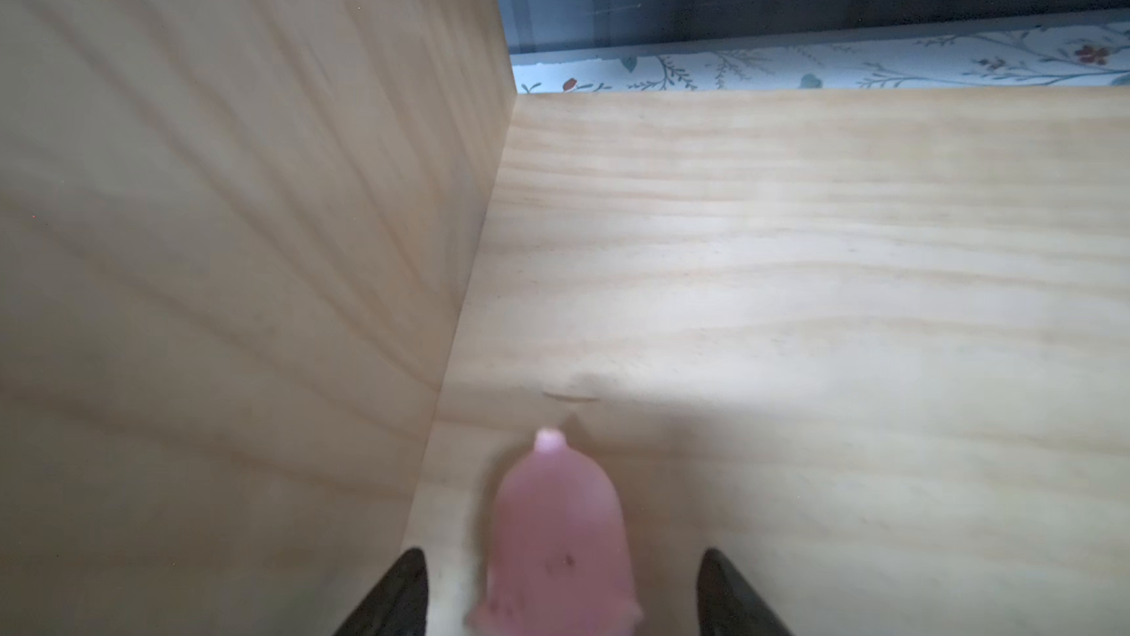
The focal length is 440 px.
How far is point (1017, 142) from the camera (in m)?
0.15
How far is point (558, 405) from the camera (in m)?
0.13
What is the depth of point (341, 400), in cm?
8.9
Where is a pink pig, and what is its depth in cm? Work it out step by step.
Position in the image: (558, 616)
Edges: (488, 559), (634, 592)
Span in pixels = sqrt((634 - 488)^2 + (592 - 559)^2) = 150 px
True span ≈ 3.0 cm
Distance from the camera = focal length * true span / span in pixels = 440 * 3.0 / 150 = 8.8 cm
